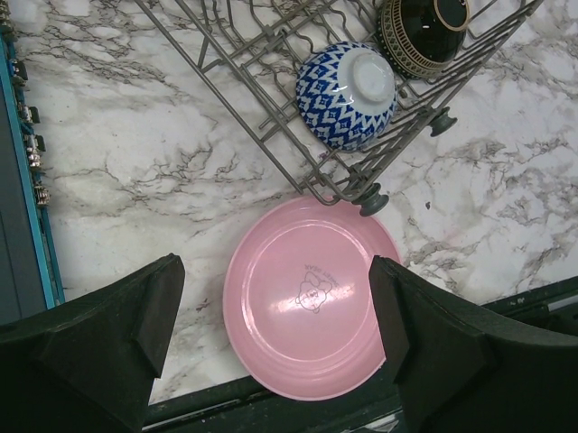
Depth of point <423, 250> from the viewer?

About 43.2 cm.

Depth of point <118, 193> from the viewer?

About 31.1 cm.

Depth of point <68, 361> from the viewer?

About 7.3 cm.

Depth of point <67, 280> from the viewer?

About 29.2 cm.

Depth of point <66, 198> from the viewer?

About 29.6 cm.

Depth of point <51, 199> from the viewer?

About 29.2 cm.

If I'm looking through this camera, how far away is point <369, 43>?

About 42.1 cm.

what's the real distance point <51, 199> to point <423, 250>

About 39.1 cm.

